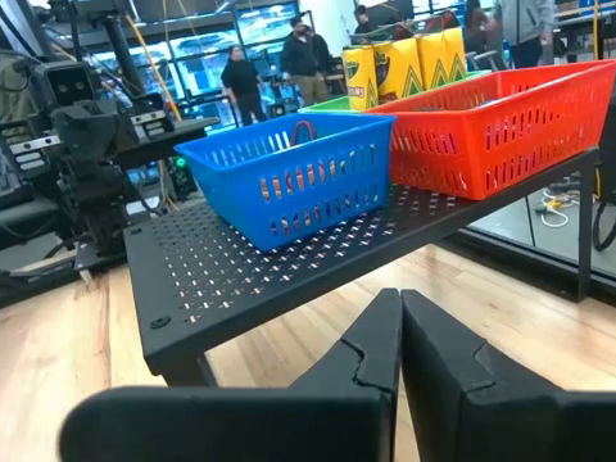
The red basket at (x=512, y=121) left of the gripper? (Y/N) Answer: N
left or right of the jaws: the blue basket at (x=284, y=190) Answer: left
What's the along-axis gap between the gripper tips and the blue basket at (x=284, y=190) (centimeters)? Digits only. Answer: 12.7
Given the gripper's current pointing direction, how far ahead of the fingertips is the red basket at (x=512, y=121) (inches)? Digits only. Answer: 5.7
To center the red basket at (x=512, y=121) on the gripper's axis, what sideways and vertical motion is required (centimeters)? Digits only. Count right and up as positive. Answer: 7.2, 3.3
